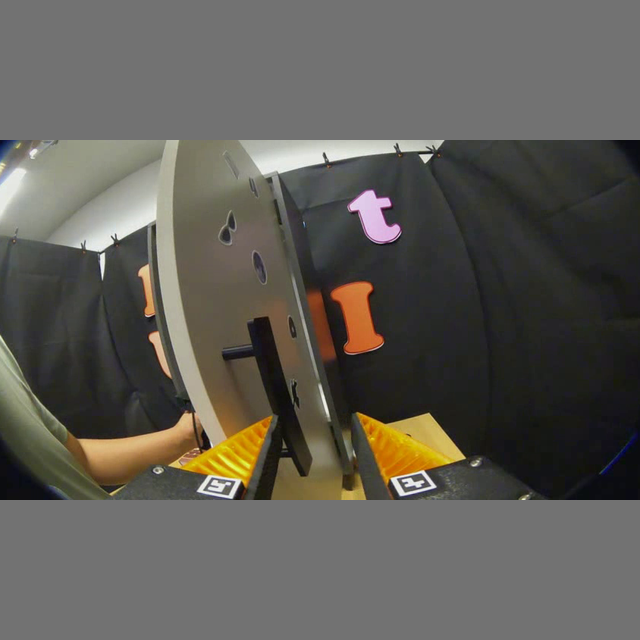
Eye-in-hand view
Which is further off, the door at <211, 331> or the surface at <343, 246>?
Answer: the surface at <343, 246>
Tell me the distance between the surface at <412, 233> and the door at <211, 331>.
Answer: 850 mm
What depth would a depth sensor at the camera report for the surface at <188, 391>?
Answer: 119 mm
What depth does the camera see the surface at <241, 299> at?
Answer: 199 mm
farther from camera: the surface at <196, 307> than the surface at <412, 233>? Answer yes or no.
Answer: no
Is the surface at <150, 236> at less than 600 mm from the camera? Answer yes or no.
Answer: yes
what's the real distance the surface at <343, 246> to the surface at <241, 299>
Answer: 695 mm
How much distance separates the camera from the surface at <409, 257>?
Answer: 797 mm
